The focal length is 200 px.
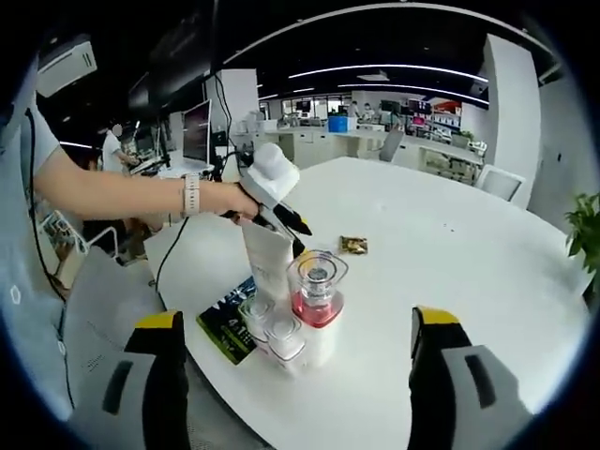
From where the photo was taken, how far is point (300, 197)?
25.95 inches

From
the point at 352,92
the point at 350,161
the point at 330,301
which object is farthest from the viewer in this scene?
the point at 352,92

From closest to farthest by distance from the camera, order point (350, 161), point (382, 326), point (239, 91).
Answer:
point (382, 326), point (350, 161), point (239, 91)

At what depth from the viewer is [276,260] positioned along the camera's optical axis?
0.151 m

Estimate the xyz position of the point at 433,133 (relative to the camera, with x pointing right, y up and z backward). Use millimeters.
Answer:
(3084, 2056, -3329)

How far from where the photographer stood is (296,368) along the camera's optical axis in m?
0.173

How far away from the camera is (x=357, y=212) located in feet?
1.772

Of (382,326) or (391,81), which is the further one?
(391,81)

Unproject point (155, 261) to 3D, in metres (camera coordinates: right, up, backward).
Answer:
(-0.362, -0.093, -0.404)

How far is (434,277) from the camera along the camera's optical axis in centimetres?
30.3

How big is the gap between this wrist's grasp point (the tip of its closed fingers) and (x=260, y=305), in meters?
0.061

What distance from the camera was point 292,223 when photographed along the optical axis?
362 millimetres

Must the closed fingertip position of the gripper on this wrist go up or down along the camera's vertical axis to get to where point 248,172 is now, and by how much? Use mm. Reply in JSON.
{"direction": "up", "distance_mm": 125}

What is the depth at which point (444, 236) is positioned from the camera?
0.402 metres

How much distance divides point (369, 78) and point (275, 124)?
3138mm

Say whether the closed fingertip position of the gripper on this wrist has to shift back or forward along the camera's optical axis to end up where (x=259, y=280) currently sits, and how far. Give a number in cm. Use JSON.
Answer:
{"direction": "forward", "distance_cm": 5.2}

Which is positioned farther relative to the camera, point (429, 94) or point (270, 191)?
point (429, 94)

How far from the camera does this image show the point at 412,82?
358.0cm

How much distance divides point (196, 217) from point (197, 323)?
1.365 ft

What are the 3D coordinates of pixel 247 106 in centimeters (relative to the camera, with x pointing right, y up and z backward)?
(-105.4, 253.5, -360.5)

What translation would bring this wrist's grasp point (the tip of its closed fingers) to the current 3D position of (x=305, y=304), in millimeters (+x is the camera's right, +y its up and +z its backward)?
(-5, -8, -19)

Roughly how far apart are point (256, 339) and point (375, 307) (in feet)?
0.636

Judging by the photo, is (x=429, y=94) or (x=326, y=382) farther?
(x=429, y=94)

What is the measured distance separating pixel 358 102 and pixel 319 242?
5.760 m

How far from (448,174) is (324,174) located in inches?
131.70

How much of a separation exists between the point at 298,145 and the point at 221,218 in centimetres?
271.5

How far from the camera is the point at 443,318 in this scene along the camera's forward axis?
0.233 ft
